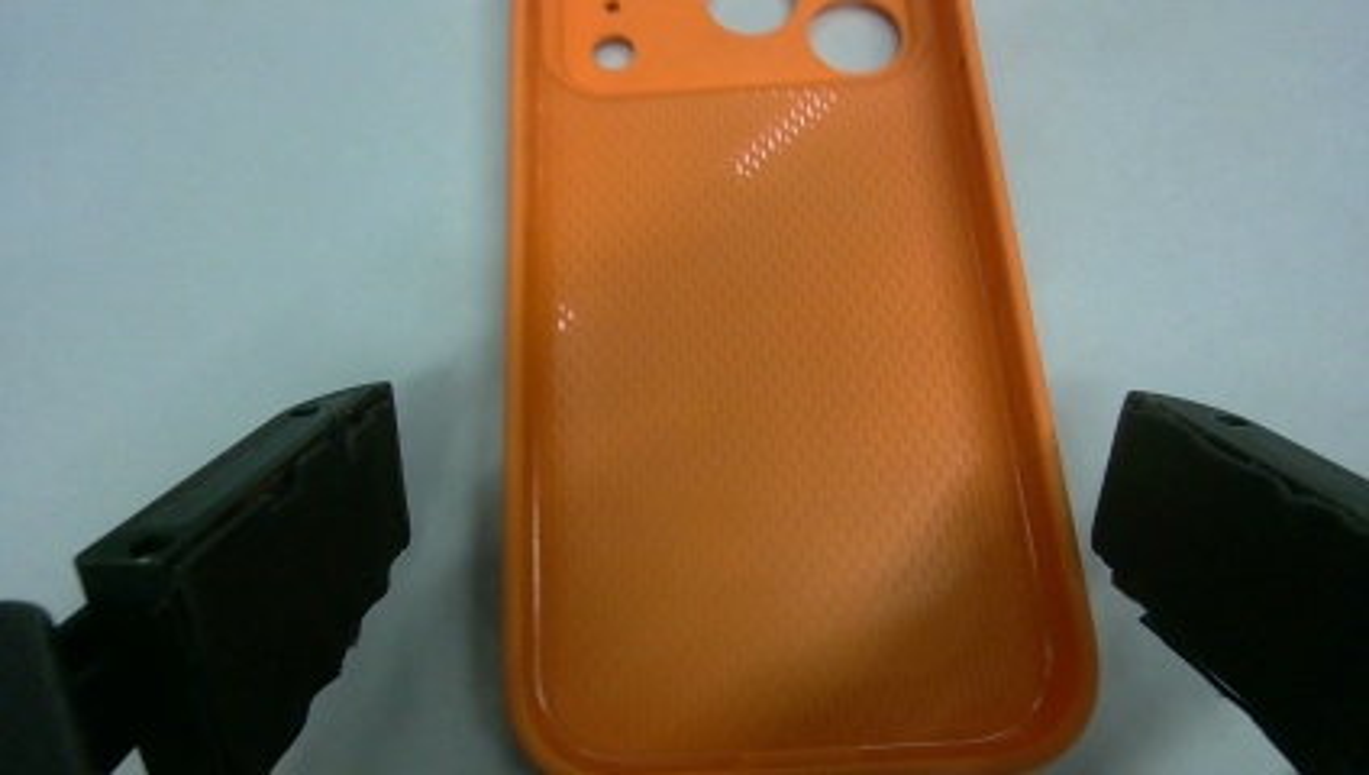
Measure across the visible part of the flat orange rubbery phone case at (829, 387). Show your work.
Real span ~ 7.9 cm
Edge pixels: (508, 387), (1044, 387)
Apparent span = 1044 - 508 = 536 px
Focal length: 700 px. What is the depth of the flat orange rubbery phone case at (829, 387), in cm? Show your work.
Distance = focal length * real span / apparent span = 700 * 7.9 / 536 = 10.3 cm
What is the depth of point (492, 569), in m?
0.10
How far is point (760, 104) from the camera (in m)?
0.12
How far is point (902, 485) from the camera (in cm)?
10.3
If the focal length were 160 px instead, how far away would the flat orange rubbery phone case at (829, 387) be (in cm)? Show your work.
Distance = focal length * real span / apparent span = 160 * 7.9 / 536 = 2.4 cm
